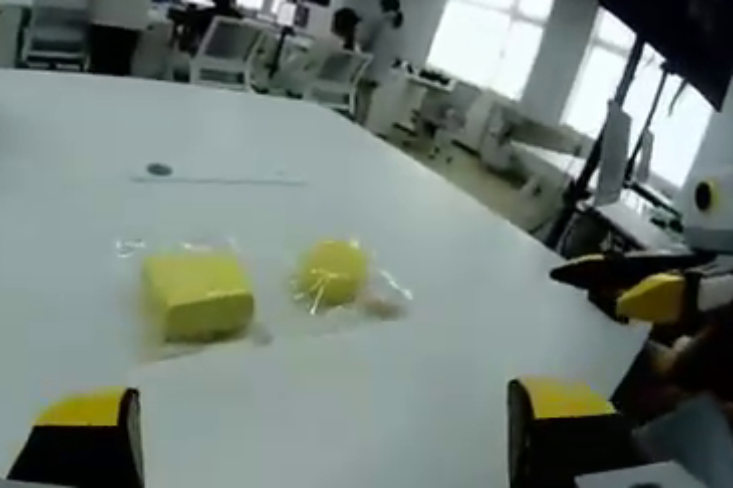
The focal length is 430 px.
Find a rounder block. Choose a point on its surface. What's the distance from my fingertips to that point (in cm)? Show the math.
Where the fingertips would meet: pixel (317, 356), depth ≈ 12.4 cm
Rounder block: pixel (332, 272), depth ≈ 43.2 cm
Ahead = object depth - fingertip depth = 43.2 - 12.4 = 30.8 cm
Right of the fingertips ≈ 0.9 cm
Down from the fingertips ≈ 3.1 cm
Distance = sqrt(ahead^2 + right^2 + down^2) = sqrt(30.8^2 + 0.9^2 + 3.1^2) = 31.0 cm
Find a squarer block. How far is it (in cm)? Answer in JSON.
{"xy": [197, 294], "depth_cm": 33.3}
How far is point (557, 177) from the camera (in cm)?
201.1
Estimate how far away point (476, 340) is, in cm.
45.2
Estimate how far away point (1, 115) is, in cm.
58.5
